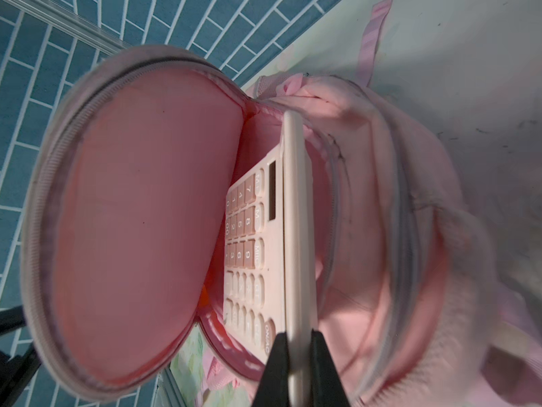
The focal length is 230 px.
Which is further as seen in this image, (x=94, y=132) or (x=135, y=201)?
(x=135, y=201)

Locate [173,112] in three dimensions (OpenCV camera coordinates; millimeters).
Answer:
(-72, -63, 184)

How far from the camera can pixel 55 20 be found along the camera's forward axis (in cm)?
57.4

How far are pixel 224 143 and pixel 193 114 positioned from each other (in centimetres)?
3.9

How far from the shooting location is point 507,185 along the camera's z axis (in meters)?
0.146

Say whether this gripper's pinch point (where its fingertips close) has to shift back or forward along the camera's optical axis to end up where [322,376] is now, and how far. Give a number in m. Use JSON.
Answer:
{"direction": "back", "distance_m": 0.026}

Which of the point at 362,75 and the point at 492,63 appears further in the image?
the point at 362,75

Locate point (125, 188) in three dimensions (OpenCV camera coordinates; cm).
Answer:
(-9.9, -0.9, 17.1)

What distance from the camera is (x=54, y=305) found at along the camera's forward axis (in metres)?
0.146

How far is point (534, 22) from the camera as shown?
0.154 metres

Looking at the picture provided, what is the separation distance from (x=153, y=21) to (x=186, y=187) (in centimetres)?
51.5

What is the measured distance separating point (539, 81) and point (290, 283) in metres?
0.221

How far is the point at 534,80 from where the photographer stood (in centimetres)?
14.6

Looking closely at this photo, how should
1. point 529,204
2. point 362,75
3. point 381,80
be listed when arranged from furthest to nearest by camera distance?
point 362,75 > point 381,80 > point 529,204

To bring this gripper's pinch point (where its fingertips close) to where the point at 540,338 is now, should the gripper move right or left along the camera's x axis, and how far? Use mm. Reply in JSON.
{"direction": "right", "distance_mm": 153}

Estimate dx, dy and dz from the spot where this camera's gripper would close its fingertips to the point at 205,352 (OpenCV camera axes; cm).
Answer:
(-14.1, 23.1, 38.3)

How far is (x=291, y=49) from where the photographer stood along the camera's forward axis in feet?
1.465

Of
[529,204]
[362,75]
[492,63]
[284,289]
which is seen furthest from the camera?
[362,75]

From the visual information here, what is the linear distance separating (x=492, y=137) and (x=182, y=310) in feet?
0.985

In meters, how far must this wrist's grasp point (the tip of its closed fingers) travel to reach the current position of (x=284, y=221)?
0.048

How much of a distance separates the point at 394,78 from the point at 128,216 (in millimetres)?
283

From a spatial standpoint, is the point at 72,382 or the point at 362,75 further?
the point at 362,75

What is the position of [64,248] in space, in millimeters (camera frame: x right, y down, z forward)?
(-120, 25, 149)

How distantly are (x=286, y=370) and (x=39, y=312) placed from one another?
0.150 m

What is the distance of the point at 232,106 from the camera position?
223 millimetres

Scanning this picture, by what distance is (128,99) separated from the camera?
0.521ft

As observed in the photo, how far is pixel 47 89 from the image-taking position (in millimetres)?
573
